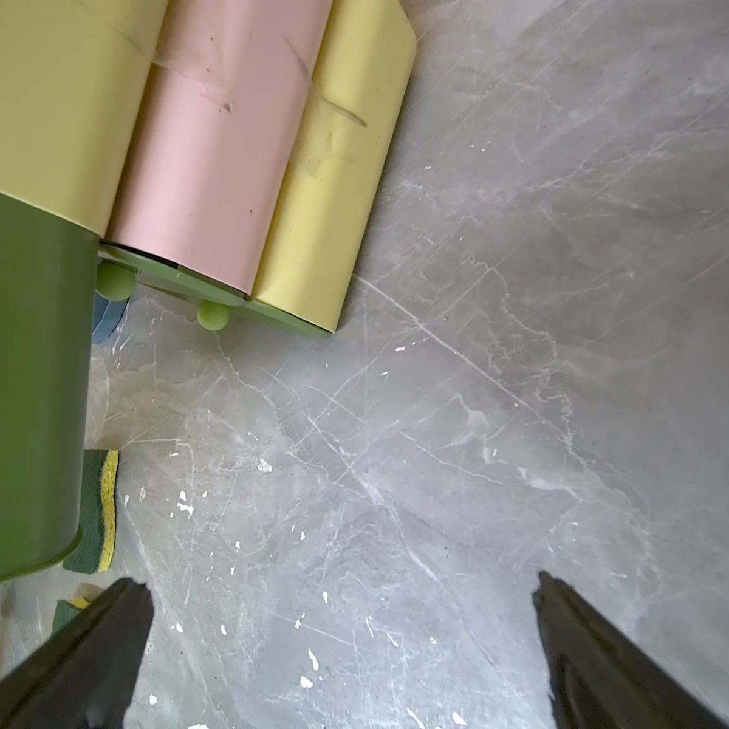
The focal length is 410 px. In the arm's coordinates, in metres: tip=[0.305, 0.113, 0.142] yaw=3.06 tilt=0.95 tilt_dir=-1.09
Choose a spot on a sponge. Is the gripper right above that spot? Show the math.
Sponge: at (88, 560)
Where the gripper would land: (501, 550)
Gap right in the image ≈ -0.388 m
Gap up in the image ≈ -0.034 m
Image right, in the arm's axes = (cos(yaw), sin(yaw)) = (cos(3.06), sin(3.06)) = (-0.997, 0.082)
Image up, in the arm's axes = (-sin(yaw), cos(yaw)) = (-0.082, -0.997)
Move = gap right × image right + gap up × image up = -0.388 × (-0.997, 0.082) + (-0.034) × (-0.082, -0.997) = (0.390, 0.002) m
New position = tip + move = (0.305, 0.113) + (0.390, 0.002) = (0.695, 0.115) m
Distance to move = √(0.390² + 0.002²) = 0.390 m
Lined up (within 0.02 m)? 0.390 ≥ 0.02, so no
